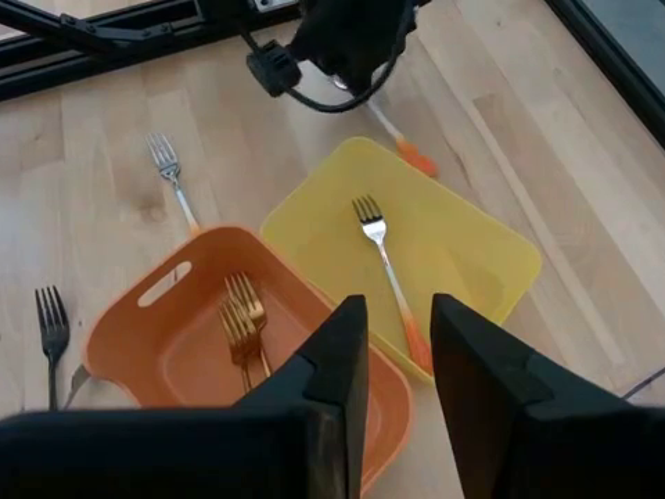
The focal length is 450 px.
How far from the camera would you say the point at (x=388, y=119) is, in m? 0.467
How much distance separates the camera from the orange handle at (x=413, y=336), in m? 0.362
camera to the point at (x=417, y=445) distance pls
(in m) 0.334
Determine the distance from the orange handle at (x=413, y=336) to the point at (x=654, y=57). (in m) 1.775
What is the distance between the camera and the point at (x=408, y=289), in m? 0.386
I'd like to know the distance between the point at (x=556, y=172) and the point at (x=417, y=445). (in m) 0.282
